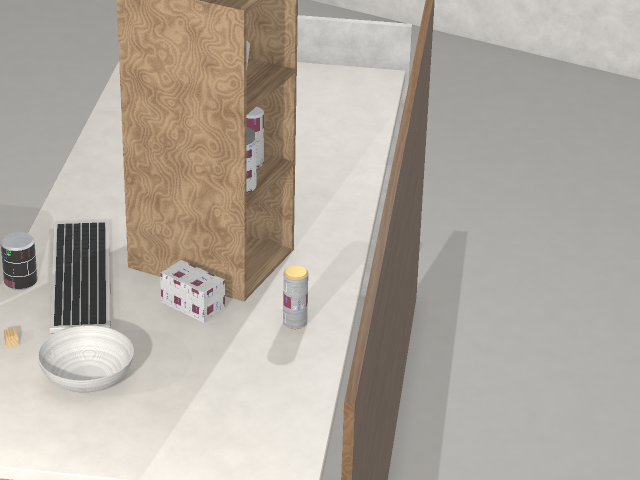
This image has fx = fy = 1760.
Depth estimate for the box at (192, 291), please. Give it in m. Looks like 3.8 m.
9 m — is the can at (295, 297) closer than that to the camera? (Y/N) Y.
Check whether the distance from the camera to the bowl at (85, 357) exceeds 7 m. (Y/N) N.
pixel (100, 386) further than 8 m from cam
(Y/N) N.
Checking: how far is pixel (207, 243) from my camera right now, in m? Looks like 3.8 m.
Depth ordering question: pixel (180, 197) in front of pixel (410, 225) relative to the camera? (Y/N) Y.
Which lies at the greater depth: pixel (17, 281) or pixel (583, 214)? It would be pixel (583, 214).
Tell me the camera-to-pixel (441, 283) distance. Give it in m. Depth: 5.4 m.
